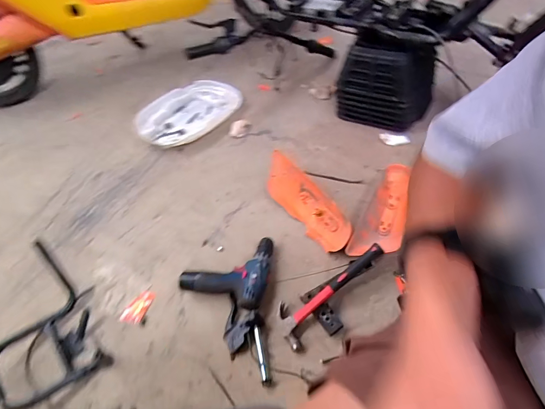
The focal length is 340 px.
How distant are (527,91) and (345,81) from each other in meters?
0.83

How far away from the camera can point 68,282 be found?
2.784ft

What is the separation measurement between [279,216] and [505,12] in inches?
51.83

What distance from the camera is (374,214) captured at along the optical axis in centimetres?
84.3

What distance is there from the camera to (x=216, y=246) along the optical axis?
884 millimetres

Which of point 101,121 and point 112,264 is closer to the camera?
point 112,264

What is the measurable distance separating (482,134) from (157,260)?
788 millimetres

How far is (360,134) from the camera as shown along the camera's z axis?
3.523 feet

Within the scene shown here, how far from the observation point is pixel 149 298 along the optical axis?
0.82m

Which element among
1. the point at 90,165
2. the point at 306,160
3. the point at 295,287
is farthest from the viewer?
the point at 90,165

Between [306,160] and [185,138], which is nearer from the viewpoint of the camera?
[306,160]

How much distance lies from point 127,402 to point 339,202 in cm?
62.5

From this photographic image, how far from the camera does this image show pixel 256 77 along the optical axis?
4.340 ft

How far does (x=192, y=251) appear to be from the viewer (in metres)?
0.88

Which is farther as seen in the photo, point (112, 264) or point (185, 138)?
point (185, 138)

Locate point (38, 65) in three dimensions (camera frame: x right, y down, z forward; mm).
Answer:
(-891, -534, 1430)

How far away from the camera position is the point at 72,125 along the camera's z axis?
1280mm

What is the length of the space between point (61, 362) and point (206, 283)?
31.7cm

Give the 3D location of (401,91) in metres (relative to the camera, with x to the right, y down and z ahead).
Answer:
(0.362, -0.315, 0.929)

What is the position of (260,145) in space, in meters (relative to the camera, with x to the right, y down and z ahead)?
(-0.033, -0.187, 1.099)

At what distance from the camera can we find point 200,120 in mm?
1200

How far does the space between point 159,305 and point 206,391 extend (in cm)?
22.4

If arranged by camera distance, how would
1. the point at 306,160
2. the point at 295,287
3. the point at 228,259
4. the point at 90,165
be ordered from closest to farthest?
the point at 295,287
the point at 228,259
the point at 306,160
the point at 90,165
